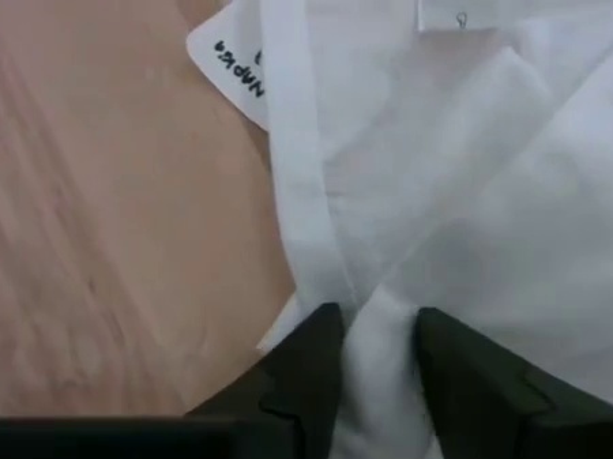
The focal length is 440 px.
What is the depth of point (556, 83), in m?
0.119
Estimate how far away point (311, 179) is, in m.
0.103
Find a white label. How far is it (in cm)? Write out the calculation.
Position in the image: (224, 42)
Edges: (200, 68), (260, 64)
Size in the image = sqrt((260 - 200)^2 + (68 - 64)^2) = 60 px
True size ≈ 1.4 cm
Distance = focal length * true size / size in the image = 440 * 1.4 / 60 = 10.3 cm
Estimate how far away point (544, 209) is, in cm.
10.9
